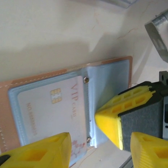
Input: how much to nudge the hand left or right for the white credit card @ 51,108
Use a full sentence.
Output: The lateral move that lines the hand up with the white credit card @ 51,108 is 4.0 cm left.
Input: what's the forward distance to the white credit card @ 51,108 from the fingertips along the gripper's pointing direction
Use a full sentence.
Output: Along where the gripper points, the separation between its tips and the white credit card @ 51,108 is 2.8 cm.
